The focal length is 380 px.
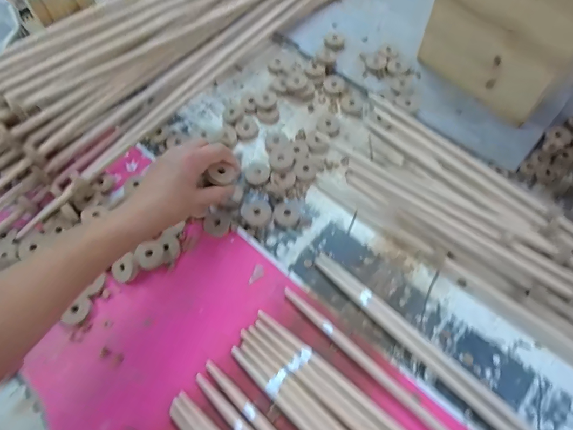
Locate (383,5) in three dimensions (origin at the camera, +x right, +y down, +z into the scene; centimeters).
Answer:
(17.9, -38.4, 70.0)

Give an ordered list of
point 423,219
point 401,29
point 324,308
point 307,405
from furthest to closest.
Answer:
point 401,29 → point 423,219 → point 324,308 → point 307,405

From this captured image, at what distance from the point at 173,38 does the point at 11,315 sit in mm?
480

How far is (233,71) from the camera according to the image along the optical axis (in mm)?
637

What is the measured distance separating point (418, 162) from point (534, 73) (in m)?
0.179

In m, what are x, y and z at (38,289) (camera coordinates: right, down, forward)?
(-0.203, 0.061, 0.312)

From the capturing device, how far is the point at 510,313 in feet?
1.418

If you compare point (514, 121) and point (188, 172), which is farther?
point (514, 121)

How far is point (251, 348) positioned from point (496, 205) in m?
0.365

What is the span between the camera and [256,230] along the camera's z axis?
49.6 cm

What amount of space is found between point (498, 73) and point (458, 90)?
71 millimetres

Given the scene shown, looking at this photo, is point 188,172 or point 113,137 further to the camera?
point 113,137

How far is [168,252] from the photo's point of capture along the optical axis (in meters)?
0.478

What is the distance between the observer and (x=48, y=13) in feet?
2.095

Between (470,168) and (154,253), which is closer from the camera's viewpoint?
(154,253)

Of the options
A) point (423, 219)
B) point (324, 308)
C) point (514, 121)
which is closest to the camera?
point (324, 308)

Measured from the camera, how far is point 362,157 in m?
0.554

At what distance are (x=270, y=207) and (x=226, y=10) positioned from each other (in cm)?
37.7

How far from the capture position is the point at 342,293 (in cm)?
45.7

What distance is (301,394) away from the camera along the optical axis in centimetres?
40.1

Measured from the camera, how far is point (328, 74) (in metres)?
0.620

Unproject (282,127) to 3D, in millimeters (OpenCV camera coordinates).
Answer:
(-6, -134, 588)

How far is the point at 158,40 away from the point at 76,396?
0.510m
